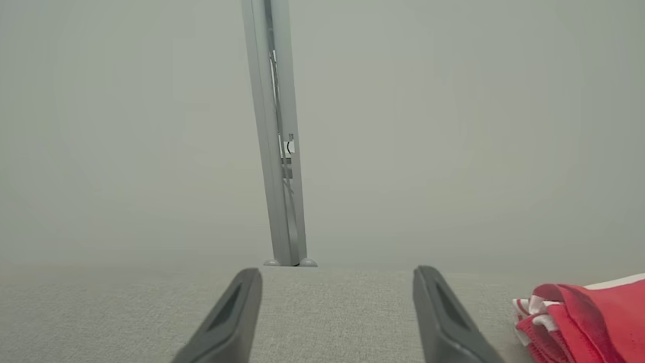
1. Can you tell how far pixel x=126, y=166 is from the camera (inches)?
31.7 in
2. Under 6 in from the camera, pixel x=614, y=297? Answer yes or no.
no
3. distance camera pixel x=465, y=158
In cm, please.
68.1 cm
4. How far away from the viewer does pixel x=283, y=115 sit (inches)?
29.0 in
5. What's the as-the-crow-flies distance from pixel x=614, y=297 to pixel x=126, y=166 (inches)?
32.9 in
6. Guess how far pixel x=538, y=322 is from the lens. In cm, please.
25.4 cm
